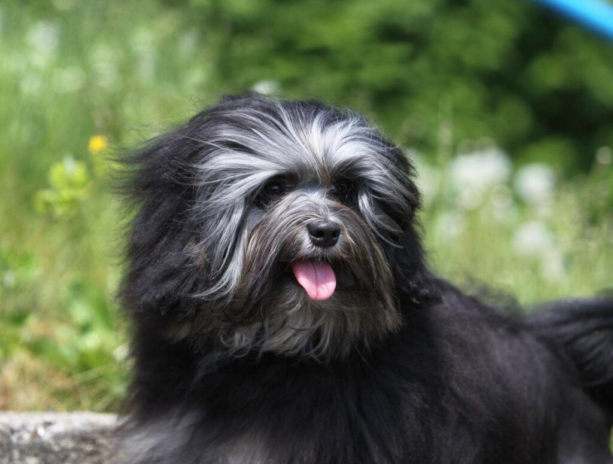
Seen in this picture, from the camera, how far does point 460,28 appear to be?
813cm

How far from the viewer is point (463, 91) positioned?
823 cm

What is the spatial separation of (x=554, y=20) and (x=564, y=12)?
4.09 meters

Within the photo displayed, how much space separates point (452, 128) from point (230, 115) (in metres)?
5.40

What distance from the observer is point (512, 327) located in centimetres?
347

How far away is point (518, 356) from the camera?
3.37 metres

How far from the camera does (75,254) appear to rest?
5.20 m

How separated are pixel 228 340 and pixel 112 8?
193 inches

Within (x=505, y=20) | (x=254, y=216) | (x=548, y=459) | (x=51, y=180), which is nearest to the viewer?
(x=254, y=216)

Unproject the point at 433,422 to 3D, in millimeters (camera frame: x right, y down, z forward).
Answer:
(415, 621, 3094)

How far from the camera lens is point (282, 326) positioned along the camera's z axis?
2.90 meters

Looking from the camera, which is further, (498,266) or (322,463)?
(498,266)

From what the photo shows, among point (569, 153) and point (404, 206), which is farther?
point (569, 153)

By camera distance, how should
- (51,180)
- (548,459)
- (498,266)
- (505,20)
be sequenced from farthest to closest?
(505,20), (498,266), (51,180), (548,459)

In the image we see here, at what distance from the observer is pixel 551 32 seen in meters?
8.65

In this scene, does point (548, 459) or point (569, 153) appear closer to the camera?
point (548, 459)

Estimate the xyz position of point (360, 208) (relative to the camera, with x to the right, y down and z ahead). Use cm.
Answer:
(16, -7, 286)

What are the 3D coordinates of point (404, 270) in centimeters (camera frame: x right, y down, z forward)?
(31, 12, 299)

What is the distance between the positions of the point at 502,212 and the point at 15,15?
3.68 meters

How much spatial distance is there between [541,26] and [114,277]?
5.37m

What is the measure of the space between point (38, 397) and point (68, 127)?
2183 mm

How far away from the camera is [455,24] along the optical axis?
8.14 meters

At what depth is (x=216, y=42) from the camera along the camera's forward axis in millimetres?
7613
